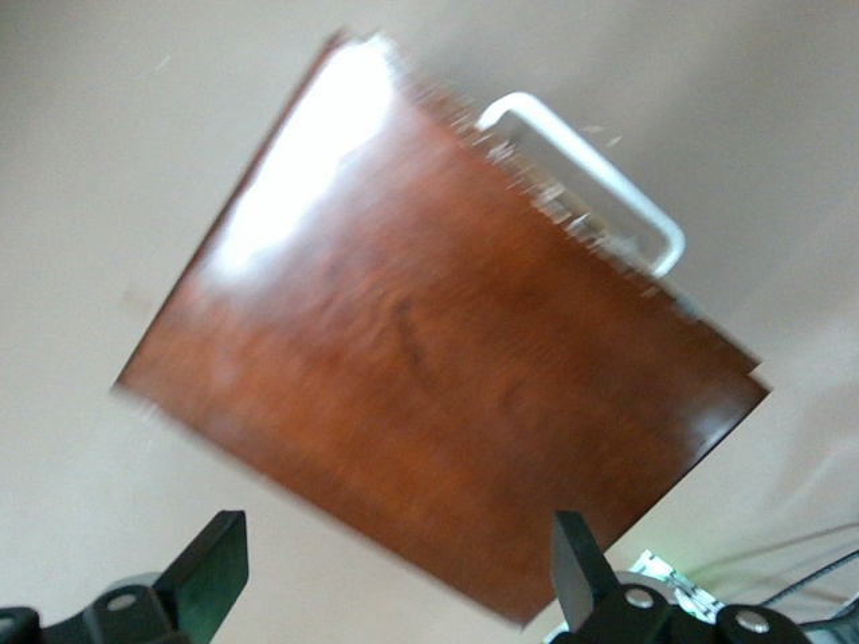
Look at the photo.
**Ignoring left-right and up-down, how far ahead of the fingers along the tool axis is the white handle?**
About 221 mm

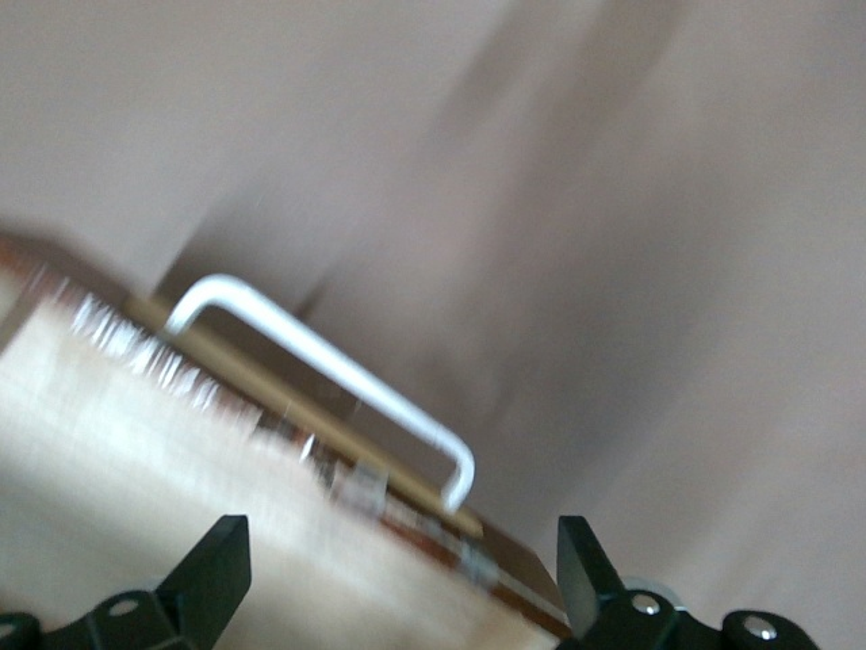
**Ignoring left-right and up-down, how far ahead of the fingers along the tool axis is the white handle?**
About 93 mm

